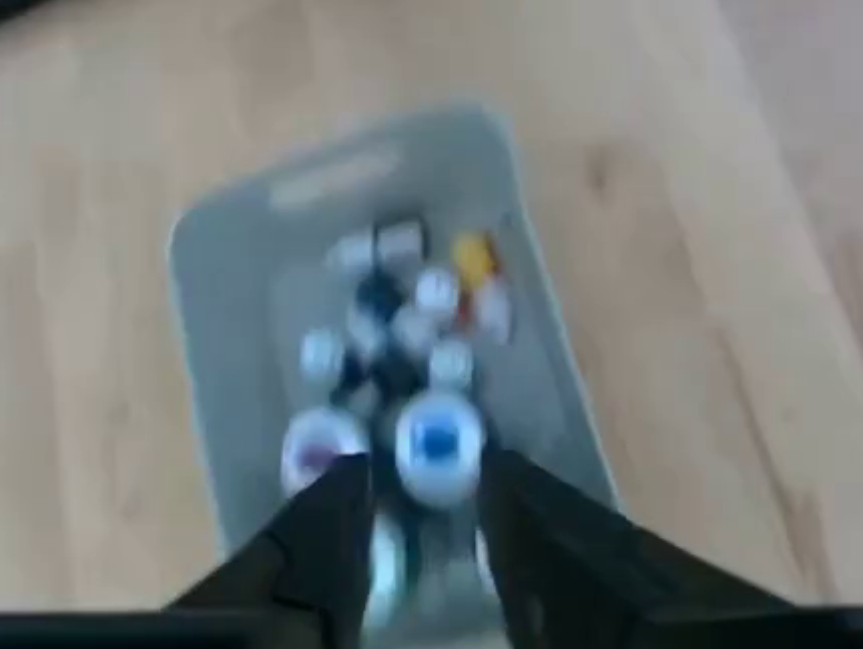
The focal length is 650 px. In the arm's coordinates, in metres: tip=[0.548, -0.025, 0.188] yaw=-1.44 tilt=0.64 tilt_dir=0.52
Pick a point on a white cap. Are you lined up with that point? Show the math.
White cap: pixel (440, 435)
Where the gripper would land, going straight down: (497, 492)
Offset right in the image ≈ -0.009 m
Offset up in the image ≈ 0.014 m
Image right, in the arm's axes = (cos(yaw), sin(yaw)) = (cos(-1.44), sin(-1.44)) = (0.130, -0.991)
Image up, in the arm's axes = (-sin(yaw), cos(yaw)) = (0.991, 0.130)
Move = offset right × image right + offset up × image up = -0.009 × (0.130, -0.991) + 0.014 × (0.991, 0.130) = (0.013, 0.011) m
New position = tip + move = (0.548, -0.025) + (0.013, 0.011) = (0.561, -0.014) m
Length of the move = √(0.013² + 0.011²) = 0.017 m
Lined up (within 0.02 m)? 0.017 < 0.02, so yes
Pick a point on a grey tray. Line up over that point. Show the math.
Grey tray: pixel (426, 165)
Where the gripper would land, going straight down: (497, 492)
Offset right in the image ≈ -0.017 m
Offset up in the image ≈ 0.125 m
Image right, in the arm's axes = (cos(yaw), sin(yaw)) = (cos(-1.44), sin(-1.44)) = (0.130, -0.991)
Image up, in the arm's axes = (-sin(yaw), cos(yaw)) = (0.991, 0.130)
Move = offset right × image right + offset up × image up = -0.017 × (0.130, -0.991) + 0.125 × (0.991, 0.130) = (0.122, 0.033) m
New position = tip + move = (0.548, -0.025) + (0.122, 0.033) = (0.670, 0.008) m
Length of the move = √(0.122² + 0.033²) = 0.126 m
Lined up before moving (within 0.02 m)? 0.126 ≥ 0.02, so no
